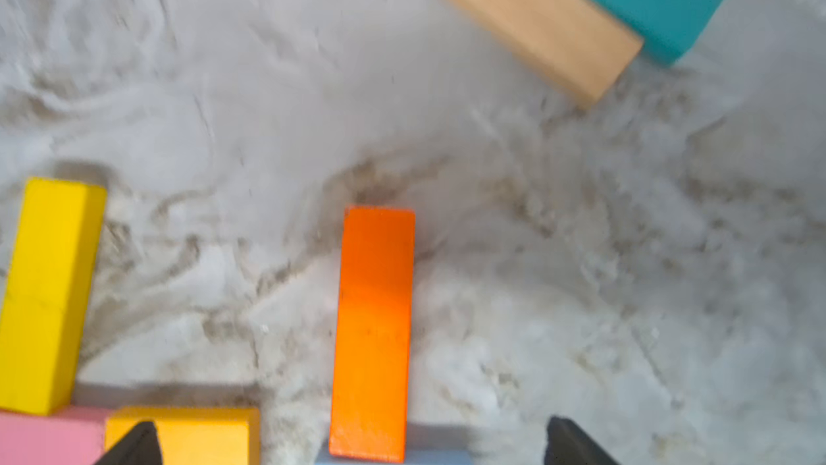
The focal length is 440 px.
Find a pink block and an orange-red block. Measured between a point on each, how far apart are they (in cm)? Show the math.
Pink block: at (29, 456), depth ≈ 17.9 cm
Orange-red block: at (375, 278), depth ≈ 17.5 cm
Difference in the image plane ≈ 15.6 cm
Depth difference = 17.9 - 17.5 = 0.4 cm
Total distance = √(difference in the image plane² + depth difference²) = √(15.6² + 0.4²) = 15.6 cm
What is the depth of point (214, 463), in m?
0.172
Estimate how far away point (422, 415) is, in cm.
18.1
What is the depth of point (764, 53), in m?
0.184
